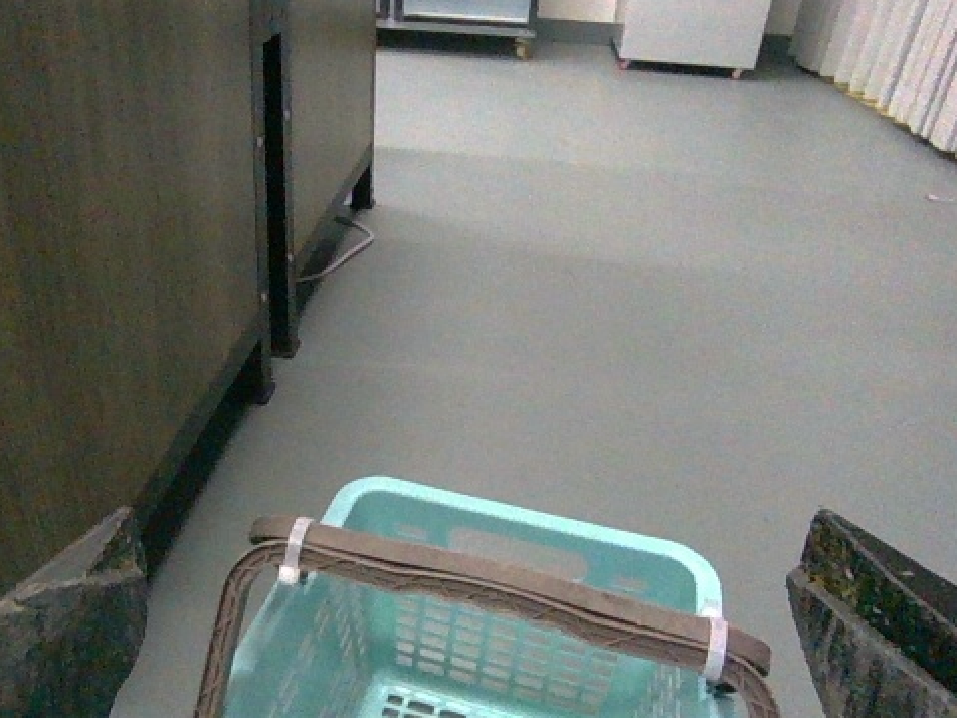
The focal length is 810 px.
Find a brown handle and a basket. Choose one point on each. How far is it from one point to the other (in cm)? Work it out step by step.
Brown handle: pixel (662, 634), depth ≈ 37.2 cm
Basket: pixel (469, 664), depth ≈ 65.7 cm
Difference across the image ≈ 13.7 cm
Depth difference = 65.7 − 37.2 = 28.5 cm
Total distance = √(difference across the image² + depth difference²) = √(13.7² + 28.5²) = 31.6 cm
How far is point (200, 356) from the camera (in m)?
0.809
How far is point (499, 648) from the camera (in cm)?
64.0
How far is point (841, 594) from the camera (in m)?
0.091
